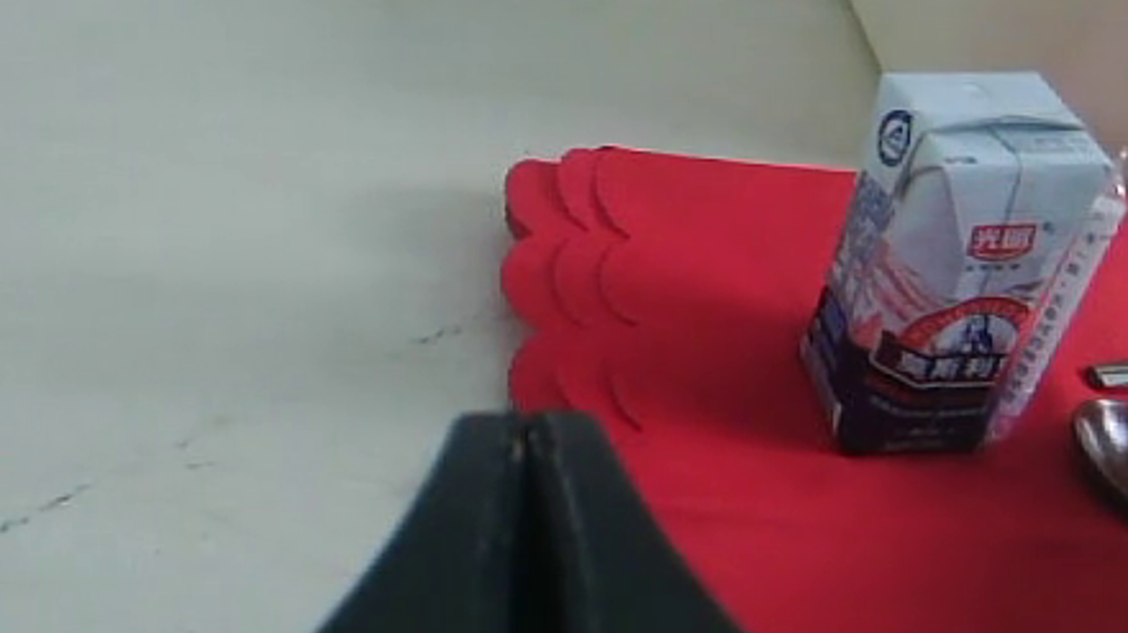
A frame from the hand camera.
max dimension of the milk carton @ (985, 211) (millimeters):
105
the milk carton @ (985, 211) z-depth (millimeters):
296
